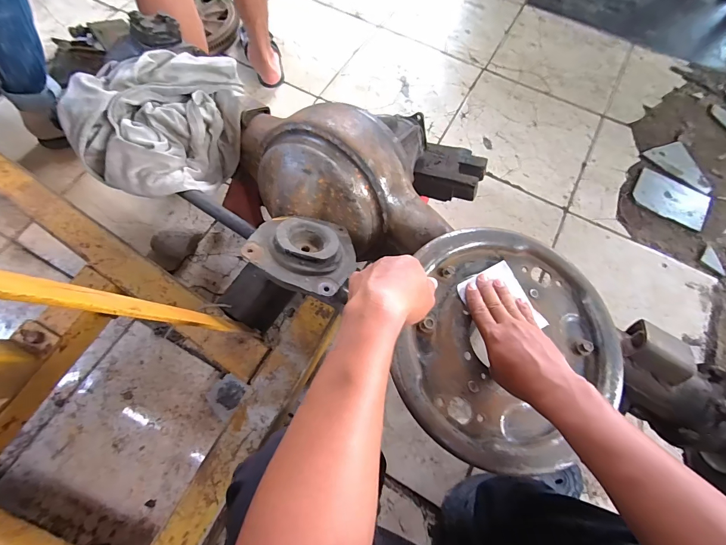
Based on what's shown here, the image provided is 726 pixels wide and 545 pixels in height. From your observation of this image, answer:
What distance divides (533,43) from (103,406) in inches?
62.77

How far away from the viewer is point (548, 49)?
1140mm

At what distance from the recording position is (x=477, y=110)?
3.429ft

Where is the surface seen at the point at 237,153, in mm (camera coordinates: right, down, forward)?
(-214, -202, 581)

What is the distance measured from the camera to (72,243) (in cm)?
67.0

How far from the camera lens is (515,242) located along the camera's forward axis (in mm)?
475

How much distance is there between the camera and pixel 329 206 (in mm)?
495

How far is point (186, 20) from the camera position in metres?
0.679

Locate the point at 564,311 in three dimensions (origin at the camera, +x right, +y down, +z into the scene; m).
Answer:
(0.272, 0.053, 0.462)

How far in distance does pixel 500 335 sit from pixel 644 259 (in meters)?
0.742

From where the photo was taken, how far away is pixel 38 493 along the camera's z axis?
63.0 centimetres

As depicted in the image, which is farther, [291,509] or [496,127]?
[496,127]

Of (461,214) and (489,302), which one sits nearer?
(489,302)

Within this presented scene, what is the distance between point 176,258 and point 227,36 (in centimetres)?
75.8

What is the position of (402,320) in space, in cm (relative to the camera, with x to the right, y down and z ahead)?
(3.4, 4.1, 29.4)

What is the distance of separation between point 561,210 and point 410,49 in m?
0.731

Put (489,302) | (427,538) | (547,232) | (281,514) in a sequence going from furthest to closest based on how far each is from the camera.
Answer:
(547,232)
(427,538)
(489,302)
(281,514)

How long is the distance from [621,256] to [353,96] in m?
0.865

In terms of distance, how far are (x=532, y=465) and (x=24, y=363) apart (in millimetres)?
748

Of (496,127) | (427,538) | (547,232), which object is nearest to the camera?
(427,538)

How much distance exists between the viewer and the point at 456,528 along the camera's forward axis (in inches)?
23.75

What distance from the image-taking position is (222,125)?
1.812 ft

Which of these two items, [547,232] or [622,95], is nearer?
[547,232]
